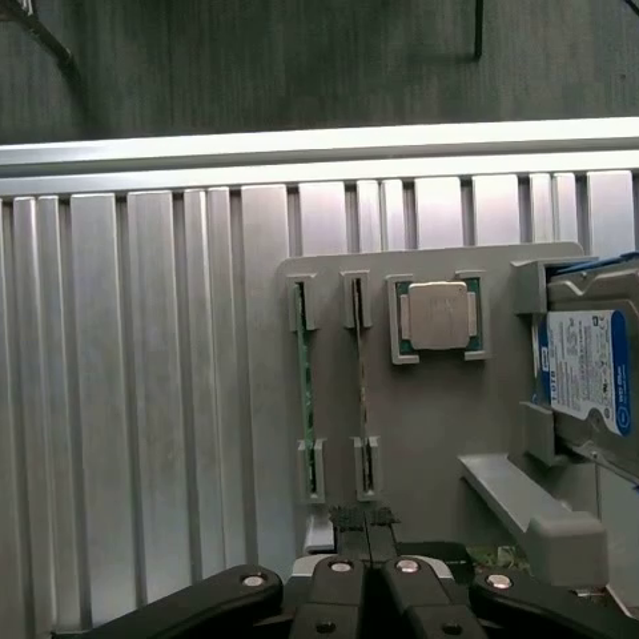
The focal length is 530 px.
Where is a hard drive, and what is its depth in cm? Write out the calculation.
Location: (629, 380)
Edges: (625, 260), (636, 483)
Size in the image = √((636 − 625)² + (483 − 260)²) = 223 px
Physical size ≈ 10.1 cm
Depth = focal length × physical size / size in the image = 530 × 10.1 / 223 = 24.0 cm
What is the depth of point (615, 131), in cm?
36.0
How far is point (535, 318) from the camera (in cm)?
33.8
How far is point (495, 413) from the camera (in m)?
0.356
